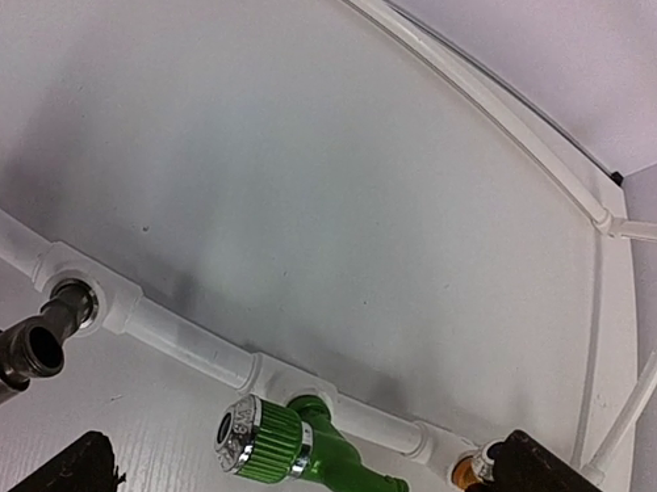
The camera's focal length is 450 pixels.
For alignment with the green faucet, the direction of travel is left.
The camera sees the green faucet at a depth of 169 millimeters.
